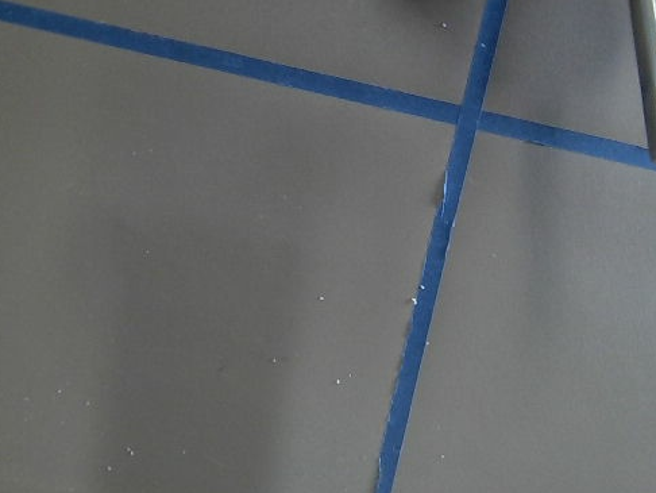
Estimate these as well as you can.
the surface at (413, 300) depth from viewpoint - 31.4 cm
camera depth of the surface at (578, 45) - 30.5 cm
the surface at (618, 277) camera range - 30.9 cm
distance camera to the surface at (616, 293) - 31.0 cm
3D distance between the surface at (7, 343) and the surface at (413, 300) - 20.7 cm
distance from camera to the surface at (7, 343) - 32.4 cm
